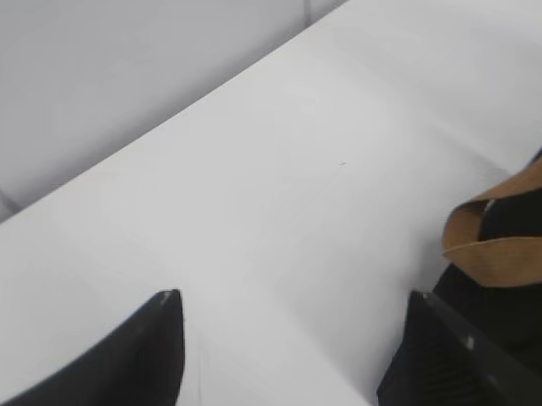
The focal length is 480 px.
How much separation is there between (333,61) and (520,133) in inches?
7.82

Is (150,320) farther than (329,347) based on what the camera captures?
No

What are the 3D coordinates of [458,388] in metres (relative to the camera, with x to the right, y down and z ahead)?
(0.034, 0.033, 0.086)

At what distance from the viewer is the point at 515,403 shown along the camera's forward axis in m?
0.070

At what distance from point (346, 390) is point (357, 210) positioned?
0.142m

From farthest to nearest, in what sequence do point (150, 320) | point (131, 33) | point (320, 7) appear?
1. point (320, 7)
2. point (131, 33)
3. point (150, 320)

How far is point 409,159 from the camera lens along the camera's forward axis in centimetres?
42.4

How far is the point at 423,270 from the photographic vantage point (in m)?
0.355

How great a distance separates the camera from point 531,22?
1.799 feet

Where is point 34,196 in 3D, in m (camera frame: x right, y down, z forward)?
(-0.221, -0.006, 0.459)

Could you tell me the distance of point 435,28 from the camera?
1.800 feet

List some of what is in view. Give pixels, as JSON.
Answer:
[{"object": "tan handle", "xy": [529, 261]}]

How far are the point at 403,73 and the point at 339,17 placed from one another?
121 mm

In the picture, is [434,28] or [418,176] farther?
[434,28]

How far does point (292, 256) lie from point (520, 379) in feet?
0.951

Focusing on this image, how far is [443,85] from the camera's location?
488 mm

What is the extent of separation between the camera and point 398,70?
0.503 metres

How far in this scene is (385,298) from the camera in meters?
0.342
